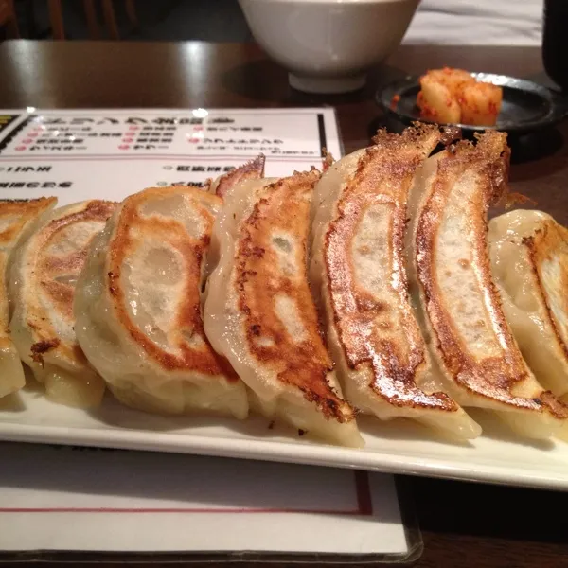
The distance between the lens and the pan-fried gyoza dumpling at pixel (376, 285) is twenty-six centimetres.
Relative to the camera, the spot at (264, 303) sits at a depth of twenty-five centimetres.
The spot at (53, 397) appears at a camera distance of twenty-four centimetres.
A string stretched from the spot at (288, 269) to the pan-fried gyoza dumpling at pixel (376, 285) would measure three centimetres.
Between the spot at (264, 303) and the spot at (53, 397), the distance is seven centimetres.
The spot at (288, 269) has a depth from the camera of twenty-six centimetres.
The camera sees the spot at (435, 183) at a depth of twenty-nine centimetres.
